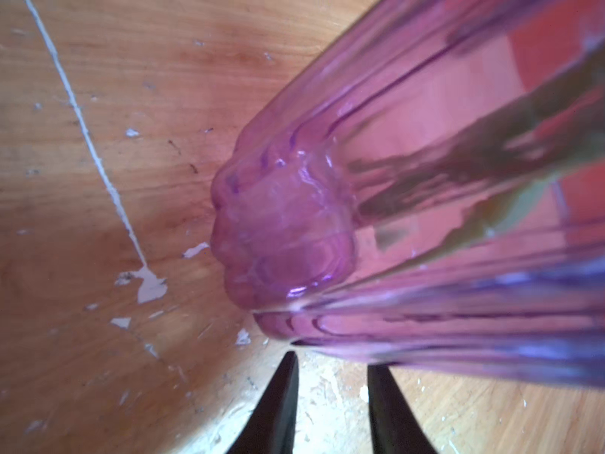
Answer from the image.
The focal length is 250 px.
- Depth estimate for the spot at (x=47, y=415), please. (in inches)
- It's 3.7 inches away.
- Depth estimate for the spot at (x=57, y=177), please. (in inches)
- It's 4.1 inches away.
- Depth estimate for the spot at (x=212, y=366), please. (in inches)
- It's 4.6 inches away.
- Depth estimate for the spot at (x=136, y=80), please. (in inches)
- It's 4.7 inches away.
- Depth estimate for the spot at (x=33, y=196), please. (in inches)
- It's 4.0 inches away.
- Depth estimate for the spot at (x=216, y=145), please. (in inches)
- It's 5.1 inches away.
